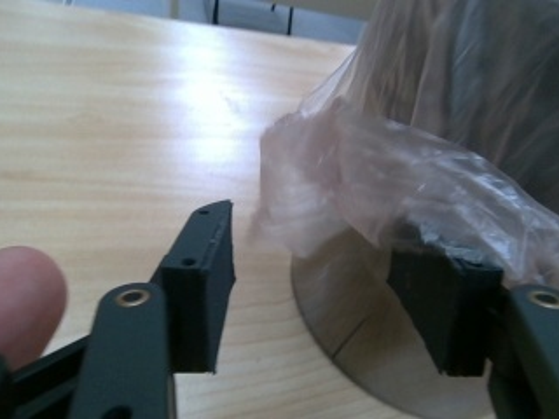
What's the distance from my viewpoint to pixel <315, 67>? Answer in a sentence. The depth is 40.9cm.
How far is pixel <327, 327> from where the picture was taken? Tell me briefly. Somewhere near 18.8cm.
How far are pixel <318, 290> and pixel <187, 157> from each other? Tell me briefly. Around 12.7cm, point to point.
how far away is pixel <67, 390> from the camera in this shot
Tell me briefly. Maybe 6.1cm.
